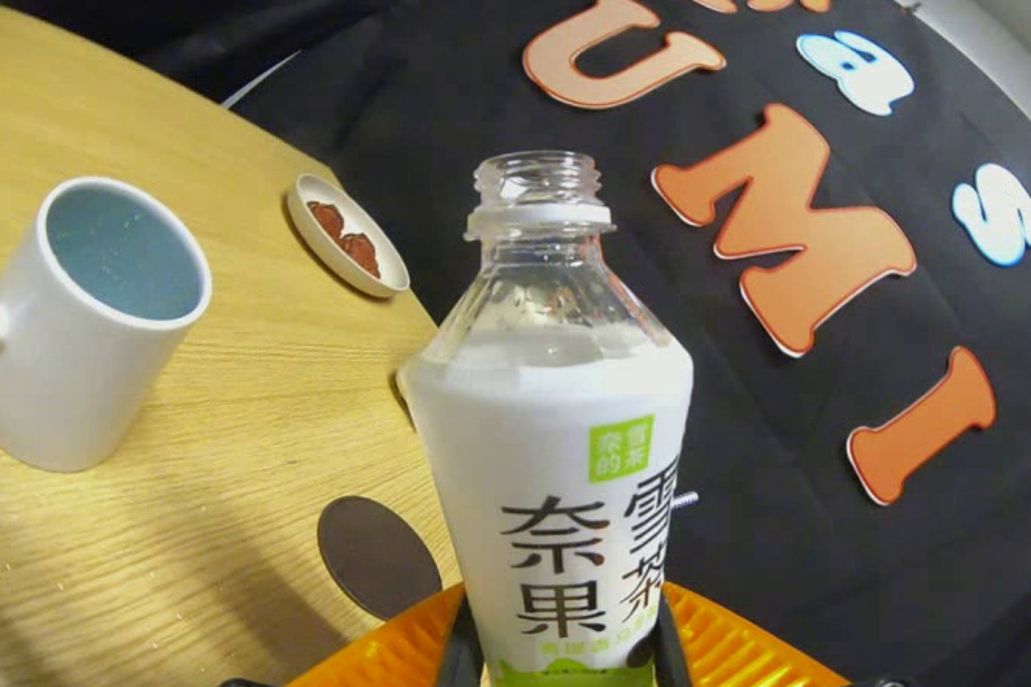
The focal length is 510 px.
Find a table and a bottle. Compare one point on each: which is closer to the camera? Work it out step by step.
Table: pixel (185, 574), depth ≈ 16.3 cm
Bottle: pixel (557, 450), depth ≈ 8.2 cm
Comparison: 8.2 < 16.3
Closer: bottle
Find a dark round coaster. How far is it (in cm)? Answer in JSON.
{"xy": [372, 554], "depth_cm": 27.6}
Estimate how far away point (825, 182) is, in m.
0.589
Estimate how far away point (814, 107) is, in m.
0.589
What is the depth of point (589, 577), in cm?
9.3
